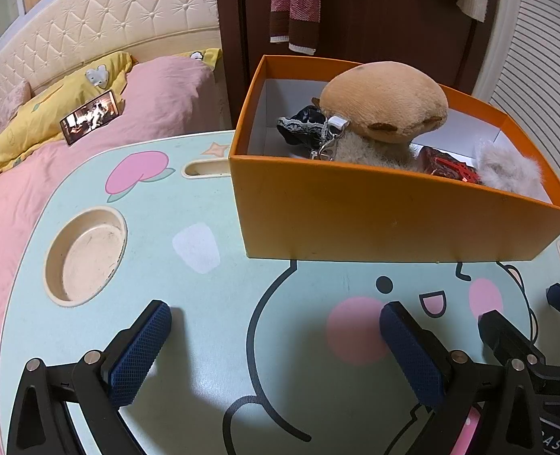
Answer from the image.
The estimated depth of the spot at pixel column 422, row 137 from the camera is 19.0cm.
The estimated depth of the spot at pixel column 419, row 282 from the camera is 12.4cm.
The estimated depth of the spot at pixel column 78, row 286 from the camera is 12.4cm.
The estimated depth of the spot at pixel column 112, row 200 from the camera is 16.0cm.
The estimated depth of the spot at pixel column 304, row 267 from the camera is 13.0cm.
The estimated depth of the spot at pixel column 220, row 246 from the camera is 13.7cm.
